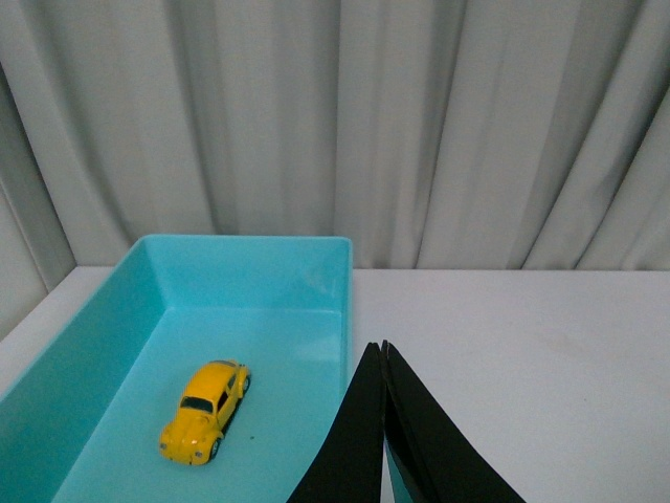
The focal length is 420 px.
- Should a planner that only sees the left half of the picture be able to grasp the toy?
a. no
b. yes
- b.
- Which side of the image has the teal bin at [190, 301] in it, left or right?
a. left
b. right
- a.
- If the image is split into two equal columns numbered 0 and 1 from the left, which holds the toy, column 1 or column 0?
a. column 1
b. column 0
- b.
